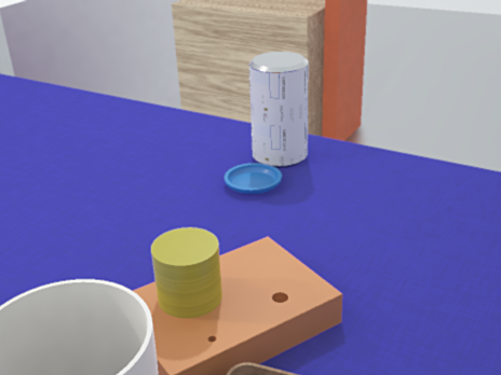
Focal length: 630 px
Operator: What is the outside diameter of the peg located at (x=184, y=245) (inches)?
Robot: around 2.0 in
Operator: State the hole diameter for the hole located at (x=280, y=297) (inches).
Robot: around 0.5 in
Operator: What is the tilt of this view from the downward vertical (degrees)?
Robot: around 61 deg
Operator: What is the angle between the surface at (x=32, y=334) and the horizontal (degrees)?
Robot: around 88 deg
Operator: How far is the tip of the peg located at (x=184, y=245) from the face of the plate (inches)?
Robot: around 1.9 in
